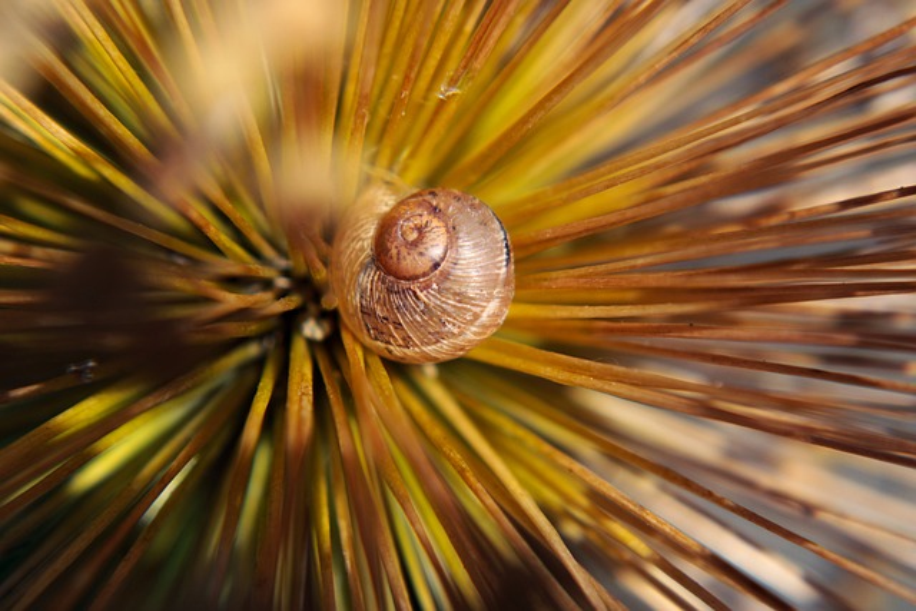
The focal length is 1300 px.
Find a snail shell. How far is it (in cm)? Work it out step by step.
Position in the image: (422, 274)
Edges: (332, 253), (511, 292)
Span in pixels = sqrt((511 - 332)^2 + (292 - 253)^2) = 183 px
Physical span: about 1.5 cm
Distance from the camera = focal length * physical span / span in pixels = 1300 * 1.5 / 183 = 10.7 cm
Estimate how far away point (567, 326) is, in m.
0.119
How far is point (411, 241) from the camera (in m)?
0.103
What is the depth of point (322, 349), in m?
0.120
